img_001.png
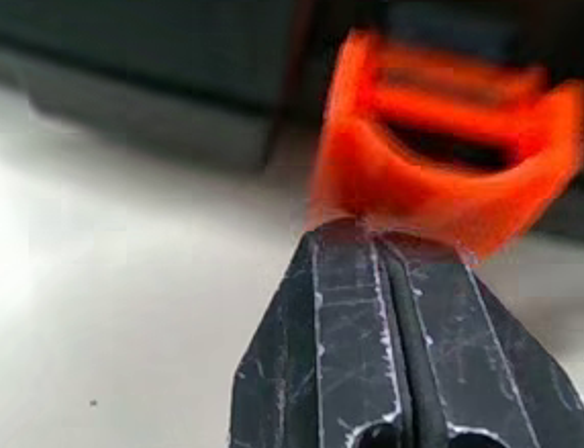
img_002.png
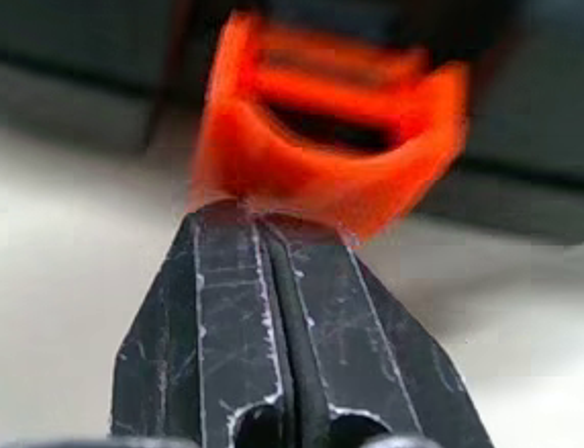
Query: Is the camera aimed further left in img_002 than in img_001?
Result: no
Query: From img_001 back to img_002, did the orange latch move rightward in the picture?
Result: no
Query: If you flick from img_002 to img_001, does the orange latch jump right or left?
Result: right
